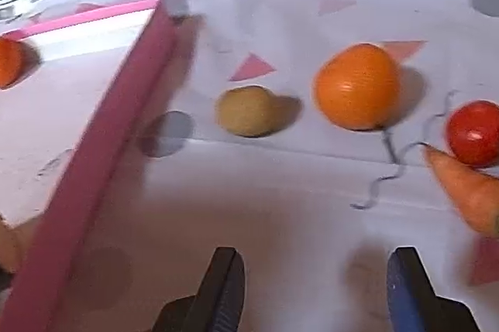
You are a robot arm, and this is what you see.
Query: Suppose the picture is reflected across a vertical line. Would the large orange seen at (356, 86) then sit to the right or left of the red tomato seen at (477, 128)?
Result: Right
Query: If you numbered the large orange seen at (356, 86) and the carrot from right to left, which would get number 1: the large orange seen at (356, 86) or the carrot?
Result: The carrot
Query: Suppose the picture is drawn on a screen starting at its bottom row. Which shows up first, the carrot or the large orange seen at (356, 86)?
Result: The carrot
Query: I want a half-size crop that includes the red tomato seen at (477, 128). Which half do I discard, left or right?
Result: Left
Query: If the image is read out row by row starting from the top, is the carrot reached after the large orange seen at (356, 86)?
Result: Yes
